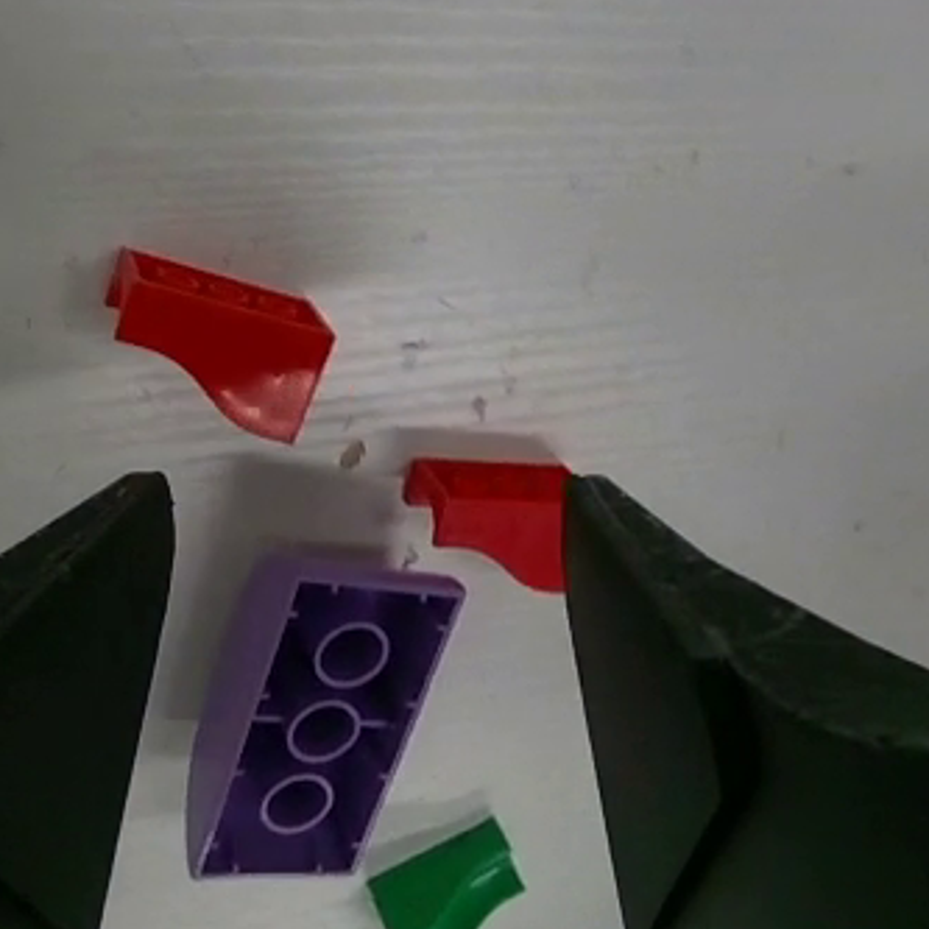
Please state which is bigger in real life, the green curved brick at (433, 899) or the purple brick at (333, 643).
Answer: The purple brick.
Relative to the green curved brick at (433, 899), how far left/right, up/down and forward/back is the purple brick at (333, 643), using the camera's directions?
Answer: Left by 0.018 m, then up by 0.067 m, then back by 0.047 m.
